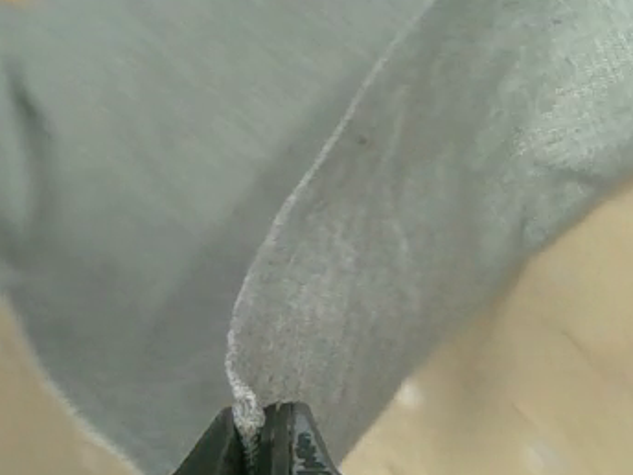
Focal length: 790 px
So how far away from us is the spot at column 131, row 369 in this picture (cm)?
40.6
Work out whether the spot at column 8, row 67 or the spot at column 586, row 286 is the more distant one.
spot at column 8, row 67
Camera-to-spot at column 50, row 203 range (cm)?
43.3
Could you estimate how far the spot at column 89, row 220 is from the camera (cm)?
42.7
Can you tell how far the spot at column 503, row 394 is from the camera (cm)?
36.3
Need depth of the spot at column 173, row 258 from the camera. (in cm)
41.2
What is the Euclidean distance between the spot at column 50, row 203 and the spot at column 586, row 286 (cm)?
28.1
